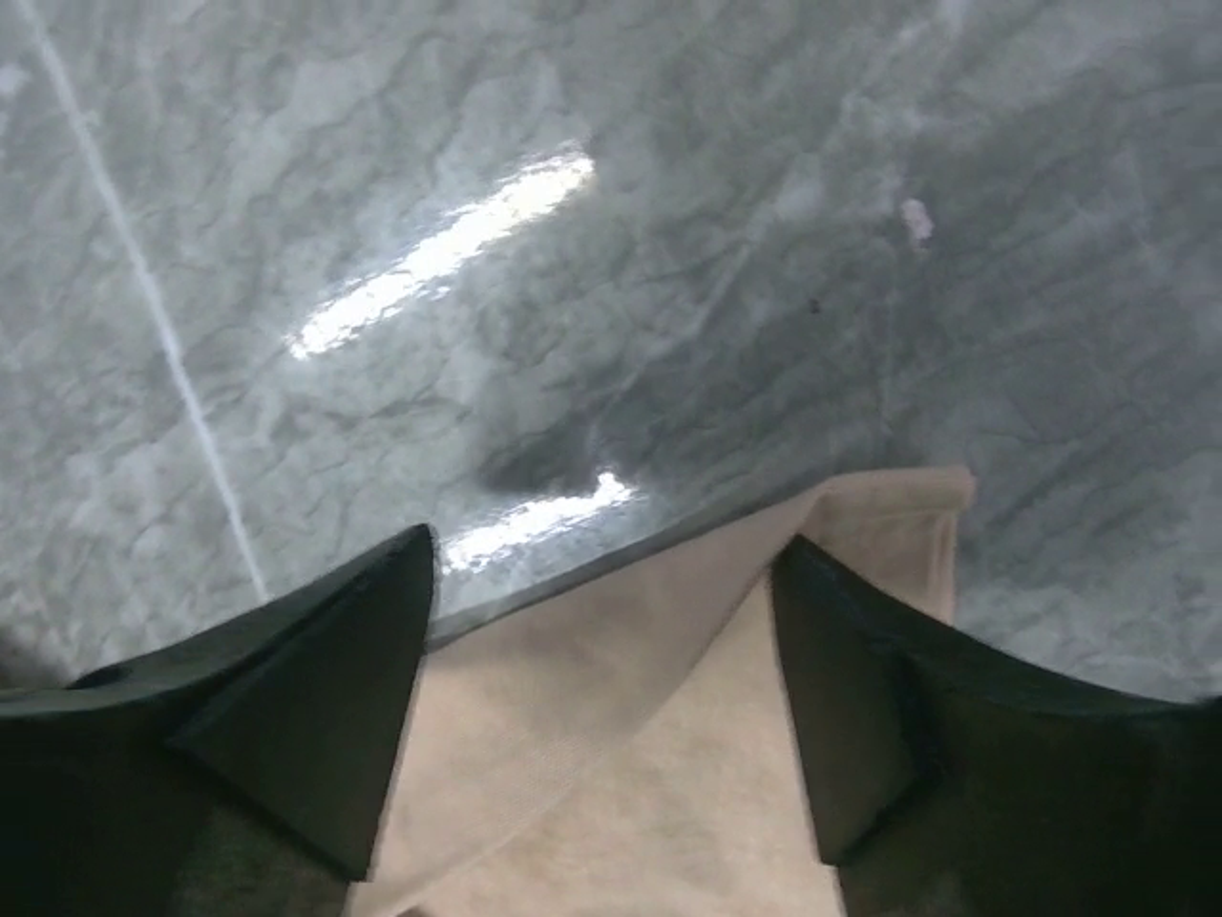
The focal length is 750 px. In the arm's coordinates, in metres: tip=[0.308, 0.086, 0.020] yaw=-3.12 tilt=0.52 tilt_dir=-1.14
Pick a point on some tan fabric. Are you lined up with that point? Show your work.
Tan fabric: at (545, 696)
Where the gripper would land: (612, 523)
Offset right in the image ~ -0.017 m
Offset up in the image ~ -0.047 m
Image right, in the arm's axes = (cos(yaw), sin(yaw)) = (cos(-3.12), sin(-3.12)) = (-1.000, -0.022)
Image up, in the arm's axes = (-sin(yaw), cos(yaw)) = (0.022, -1.000)
Move = offset right * image right + offset up * image up = -0.017 * (-1.000, -0.022) + (-0.047) * (0.022, -1.000) = (0.016, 0.047) m
Target = tip + move = (0.308, 0.086) + (0.016, 0.047) = (0.324, 0.133) m
Length of the move = sqrt(0.016**2 + 0.047**2) = 0.050 m
Lined up (within 0.02 m)? 0.050 >= 0.02, so no
